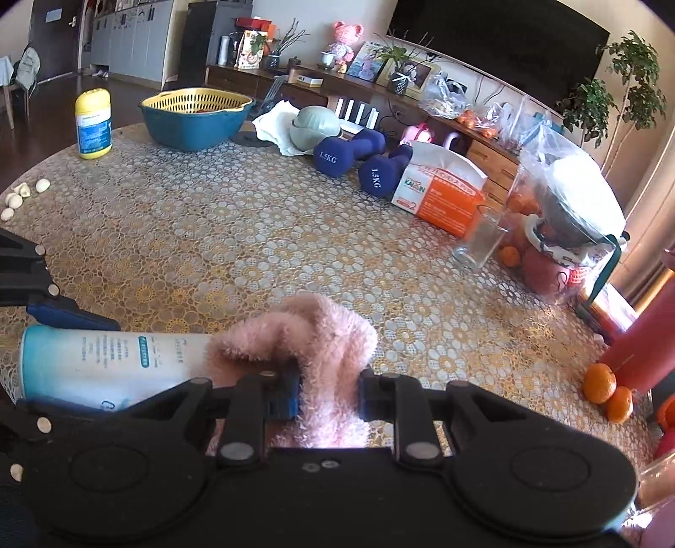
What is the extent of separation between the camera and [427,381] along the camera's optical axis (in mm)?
255

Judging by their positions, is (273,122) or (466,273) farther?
(273,122)

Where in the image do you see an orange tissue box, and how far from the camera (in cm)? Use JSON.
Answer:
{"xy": [443, 198], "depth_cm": 41.7}

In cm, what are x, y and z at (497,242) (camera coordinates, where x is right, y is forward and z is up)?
(20.9, 35.6, 5.7)

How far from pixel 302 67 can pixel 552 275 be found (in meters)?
1.848

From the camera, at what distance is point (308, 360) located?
0.370 feet

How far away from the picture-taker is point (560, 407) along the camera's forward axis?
0.266m

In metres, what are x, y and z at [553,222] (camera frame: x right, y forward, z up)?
(0.308, 0.350, 0.090)

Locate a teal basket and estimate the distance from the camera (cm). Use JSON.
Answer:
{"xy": [196, 118], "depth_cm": 37.3}

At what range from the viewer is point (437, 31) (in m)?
1.272

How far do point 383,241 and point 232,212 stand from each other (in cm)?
18.6

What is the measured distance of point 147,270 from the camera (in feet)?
0.846

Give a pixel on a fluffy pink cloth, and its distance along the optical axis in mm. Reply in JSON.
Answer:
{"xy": [312, 337], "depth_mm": 119}

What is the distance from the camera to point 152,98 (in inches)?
15.85

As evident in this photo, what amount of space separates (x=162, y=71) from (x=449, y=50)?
99.19 inches

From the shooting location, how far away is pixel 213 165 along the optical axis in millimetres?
422

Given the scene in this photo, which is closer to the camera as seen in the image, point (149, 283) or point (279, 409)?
point (279, 409)

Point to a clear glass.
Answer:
(481, 238)

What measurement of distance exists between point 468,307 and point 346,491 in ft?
1.092

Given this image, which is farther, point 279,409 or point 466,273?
point 466,273

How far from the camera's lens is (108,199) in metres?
0.313

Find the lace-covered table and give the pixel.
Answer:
(236, 236)

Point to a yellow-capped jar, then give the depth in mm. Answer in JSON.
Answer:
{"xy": [93, 124], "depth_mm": 327}
